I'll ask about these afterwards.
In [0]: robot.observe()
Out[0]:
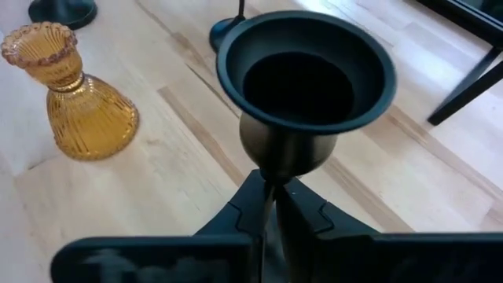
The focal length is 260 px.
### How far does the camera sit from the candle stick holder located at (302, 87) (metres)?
0.089

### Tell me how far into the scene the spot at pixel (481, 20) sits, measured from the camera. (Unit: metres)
0.350

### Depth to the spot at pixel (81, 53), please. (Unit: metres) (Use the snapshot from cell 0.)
0.268

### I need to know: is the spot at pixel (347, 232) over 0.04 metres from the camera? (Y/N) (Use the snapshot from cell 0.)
Y

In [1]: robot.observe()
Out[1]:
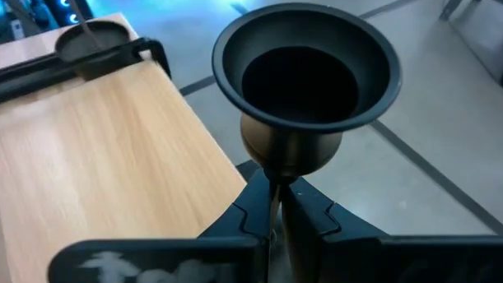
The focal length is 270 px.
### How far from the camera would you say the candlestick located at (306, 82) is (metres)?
0.089

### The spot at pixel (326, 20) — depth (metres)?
0.080

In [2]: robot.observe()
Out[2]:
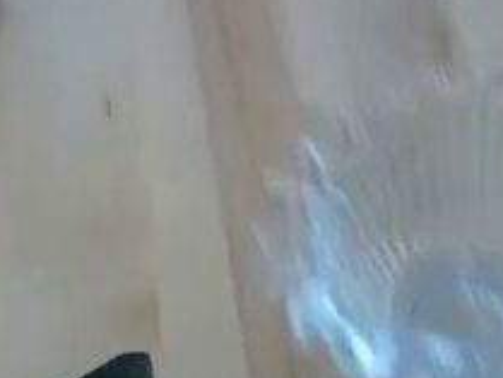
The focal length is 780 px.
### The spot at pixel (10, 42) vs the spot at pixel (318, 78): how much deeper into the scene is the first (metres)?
0.043

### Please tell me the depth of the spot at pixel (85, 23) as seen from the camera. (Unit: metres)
0.255

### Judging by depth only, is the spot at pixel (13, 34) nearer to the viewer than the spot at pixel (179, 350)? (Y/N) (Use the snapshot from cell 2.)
N

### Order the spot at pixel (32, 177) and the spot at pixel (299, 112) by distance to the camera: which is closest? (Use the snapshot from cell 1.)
spot at pixel (299, 112)

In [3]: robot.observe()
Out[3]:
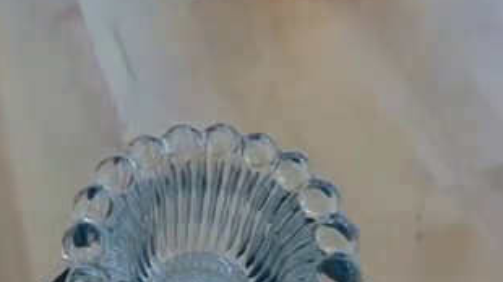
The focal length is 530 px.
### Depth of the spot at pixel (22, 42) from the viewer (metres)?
0.225

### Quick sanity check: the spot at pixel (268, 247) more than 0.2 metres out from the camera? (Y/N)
N

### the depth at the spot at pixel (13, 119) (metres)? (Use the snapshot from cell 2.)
0.237

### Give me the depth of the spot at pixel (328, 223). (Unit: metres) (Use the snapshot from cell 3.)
0.076

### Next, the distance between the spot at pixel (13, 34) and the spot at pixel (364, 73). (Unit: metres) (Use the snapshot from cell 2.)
0.116

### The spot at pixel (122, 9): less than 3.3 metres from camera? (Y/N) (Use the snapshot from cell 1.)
Y

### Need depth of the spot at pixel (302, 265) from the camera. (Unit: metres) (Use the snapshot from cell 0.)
0.071

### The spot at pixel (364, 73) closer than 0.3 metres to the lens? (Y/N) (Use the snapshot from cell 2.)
Y

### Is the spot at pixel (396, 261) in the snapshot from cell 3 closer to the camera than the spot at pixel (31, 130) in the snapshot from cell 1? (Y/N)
Y

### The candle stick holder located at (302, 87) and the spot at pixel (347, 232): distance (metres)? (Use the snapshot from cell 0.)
0.049

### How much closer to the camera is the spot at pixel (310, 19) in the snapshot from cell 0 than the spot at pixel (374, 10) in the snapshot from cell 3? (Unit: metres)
0.154

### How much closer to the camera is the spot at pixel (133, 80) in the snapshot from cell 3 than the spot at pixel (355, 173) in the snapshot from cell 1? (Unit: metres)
1.153

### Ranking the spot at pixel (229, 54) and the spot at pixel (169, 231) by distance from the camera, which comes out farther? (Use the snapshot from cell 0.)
spot at pixel (169, 231)

